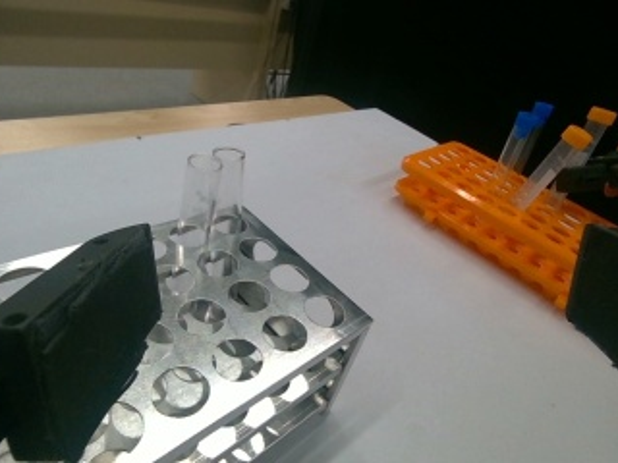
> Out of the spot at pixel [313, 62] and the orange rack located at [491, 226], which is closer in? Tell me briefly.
The closer one is the orange rack located at [491, 226].
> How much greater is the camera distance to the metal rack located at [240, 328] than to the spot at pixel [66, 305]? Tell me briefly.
Depth difference is 10.2 centimetres.
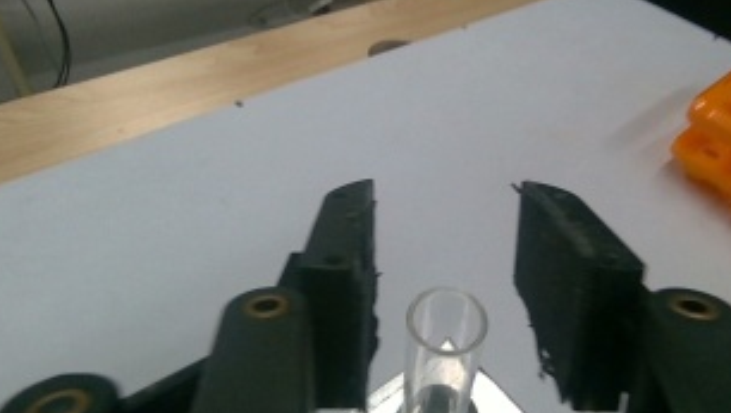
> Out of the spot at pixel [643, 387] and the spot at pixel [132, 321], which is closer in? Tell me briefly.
The closer one is the spot at pixel [643, 387].
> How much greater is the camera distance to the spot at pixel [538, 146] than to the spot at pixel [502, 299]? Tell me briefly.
Depth difference is 8.0 centimetres.
